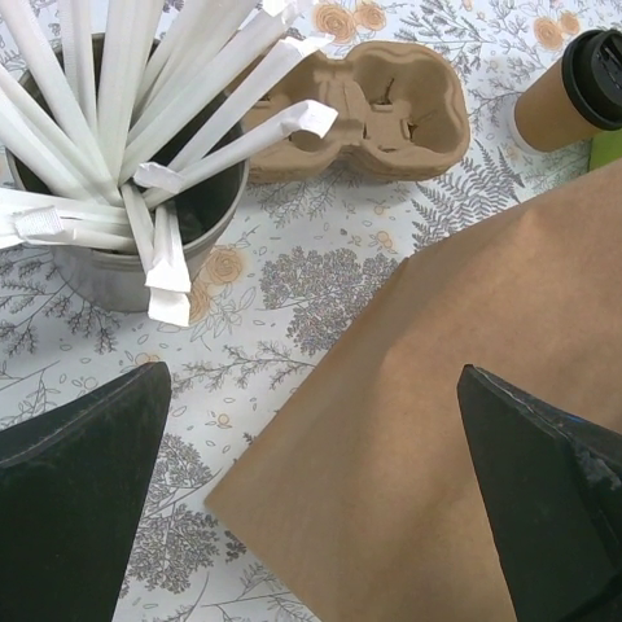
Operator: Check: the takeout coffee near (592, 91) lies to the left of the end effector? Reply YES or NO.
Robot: NO
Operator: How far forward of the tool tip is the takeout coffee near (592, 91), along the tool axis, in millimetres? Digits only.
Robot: 332
